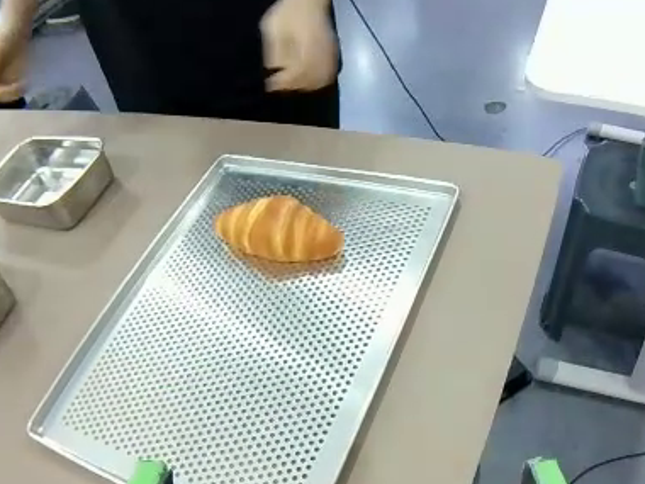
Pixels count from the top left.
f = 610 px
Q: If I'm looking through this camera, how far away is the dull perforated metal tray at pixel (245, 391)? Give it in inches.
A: around 21.0 in
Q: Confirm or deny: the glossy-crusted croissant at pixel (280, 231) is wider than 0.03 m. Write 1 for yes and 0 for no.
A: 1
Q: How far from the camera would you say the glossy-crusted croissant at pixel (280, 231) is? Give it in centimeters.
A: around 59.2 cm
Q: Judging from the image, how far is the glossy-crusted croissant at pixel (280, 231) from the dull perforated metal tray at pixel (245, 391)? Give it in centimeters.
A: around 16.0 cm
